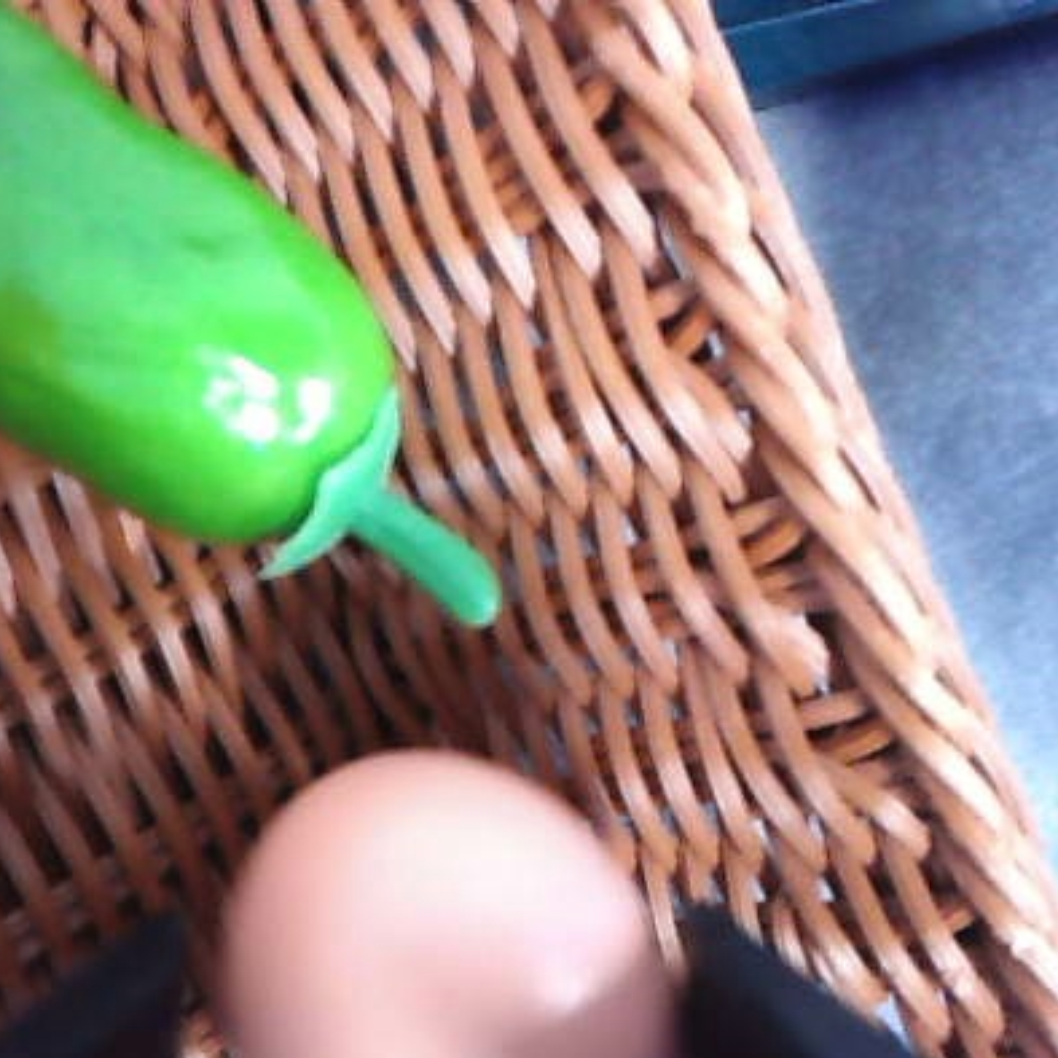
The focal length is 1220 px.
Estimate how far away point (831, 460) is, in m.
0.11
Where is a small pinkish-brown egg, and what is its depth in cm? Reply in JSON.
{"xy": [449, 994], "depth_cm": 9.8}
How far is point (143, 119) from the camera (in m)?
0.11
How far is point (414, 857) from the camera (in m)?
0.10
